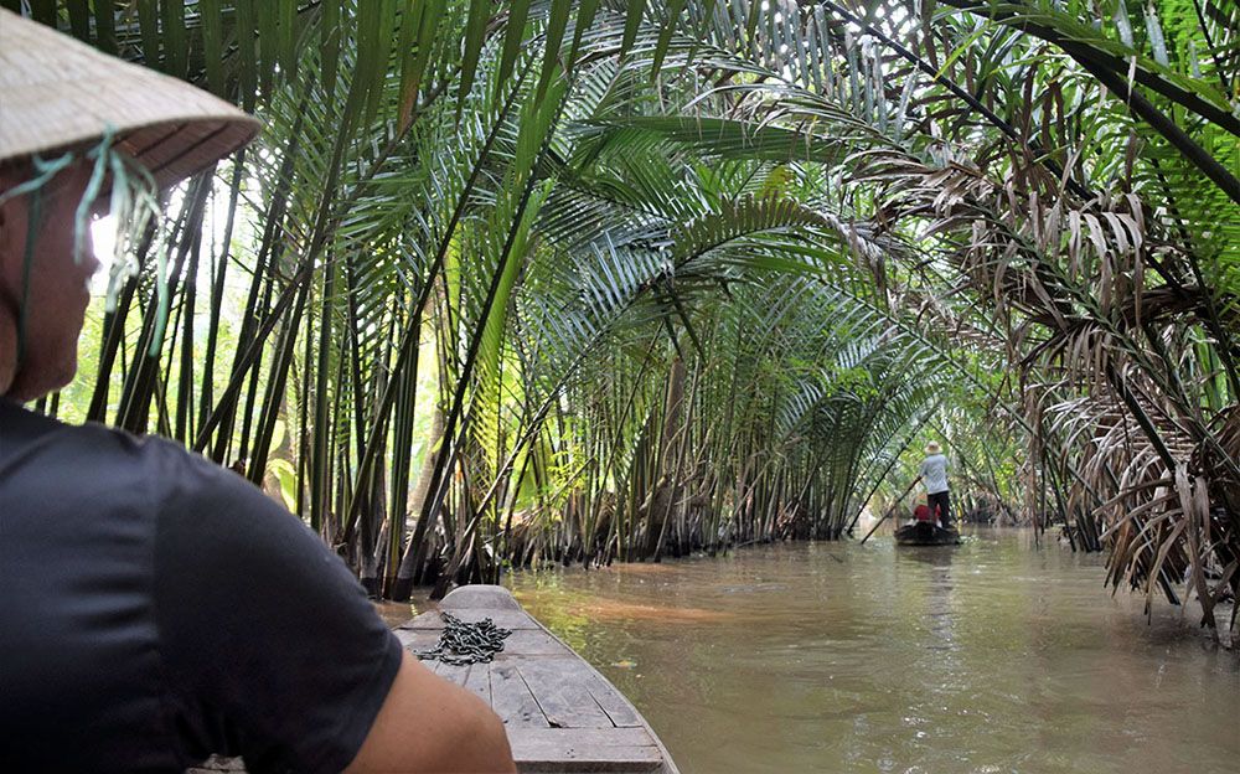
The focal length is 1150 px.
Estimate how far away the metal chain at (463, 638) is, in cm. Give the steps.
Opposite edges: (415, 654), (511, 630)
Real size ≈ 28.7 cm
Apparent size = √((511 - 415)² + (654 - 630)²) = 99 px
Distance from the camera = focal length × real size / apparent size = 1150 × 28.7 / 99 = 333.4 cm
